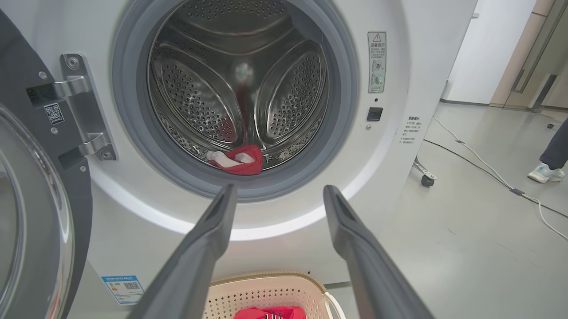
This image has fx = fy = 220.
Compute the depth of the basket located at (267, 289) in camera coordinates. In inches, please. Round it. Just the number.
17
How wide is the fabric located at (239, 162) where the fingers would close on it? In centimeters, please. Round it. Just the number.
8
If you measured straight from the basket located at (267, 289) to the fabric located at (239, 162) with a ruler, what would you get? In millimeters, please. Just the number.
264
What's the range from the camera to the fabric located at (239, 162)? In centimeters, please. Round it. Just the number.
41
